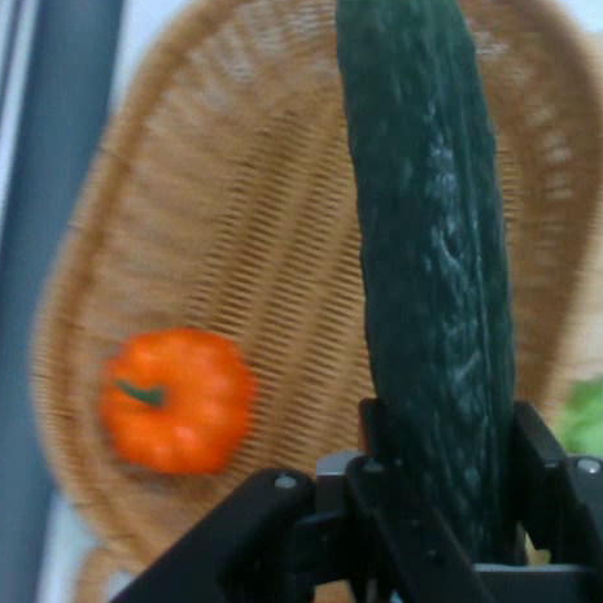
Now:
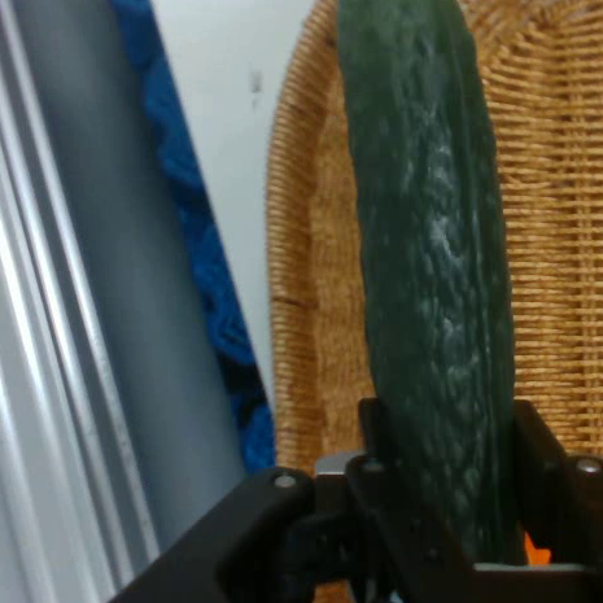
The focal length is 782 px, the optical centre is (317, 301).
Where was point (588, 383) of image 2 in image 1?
[282, 298]
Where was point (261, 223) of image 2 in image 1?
hidden
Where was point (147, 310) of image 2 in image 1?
[57, 189]
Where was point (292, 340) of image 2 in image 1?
[107, 181]
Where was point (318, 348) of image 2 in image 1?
[124, 199]
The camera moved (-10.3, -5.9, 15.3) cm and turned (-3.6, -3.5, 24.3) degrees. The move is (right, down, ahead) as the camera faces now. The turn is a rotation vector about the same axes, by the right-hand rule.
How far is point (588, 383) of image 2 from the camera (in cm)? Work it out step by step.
In image 1: (282, 298)
Lens distortion: small
Corrected for the turn = (282, 298) rotated by (3.6, 3.5, -24.3) degrees = (320, 255)
Parallax in x = 320 − 588 = -268 px
Pixels from centre = 320 − 317 = 3 px
Depth = (focal length × move right − pixels from centre × move ahead) / parallax = (782 × (-10.3) − 3 × 15.3) / (-268) = (-8054.6 − 45.9) / (-268) = -8100.5 / (-268) = 30.2 cm
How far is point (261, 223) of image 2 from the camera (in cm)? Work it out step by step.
In image 1: hidden, so can't triangulate
Depth ≈ 37.2 cm
